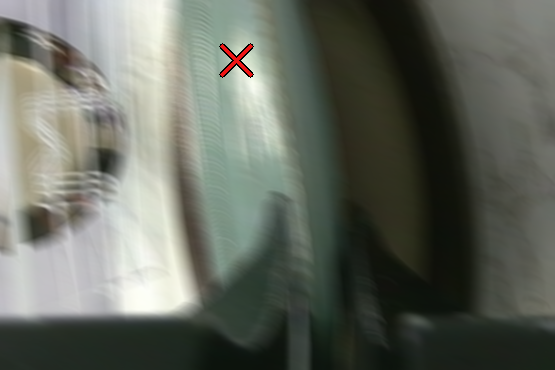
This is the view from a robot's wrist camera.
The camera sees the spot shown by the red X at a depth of 8.4 inches.
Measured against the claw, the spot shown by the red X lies left.
